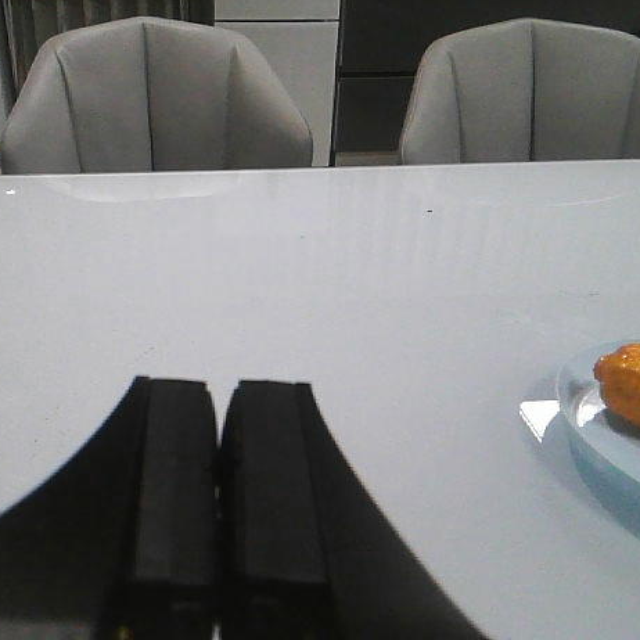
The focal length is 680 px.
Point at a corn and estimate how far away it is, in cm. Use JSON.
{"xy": [630, 376], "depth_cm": 39.0}
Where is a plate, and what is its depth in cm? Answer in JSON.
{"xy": [625, 456], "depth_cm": 38.2}
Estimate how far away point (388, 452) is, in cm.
38.6
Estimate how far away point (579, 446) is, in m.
0.38
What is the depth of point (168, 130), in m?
1.17
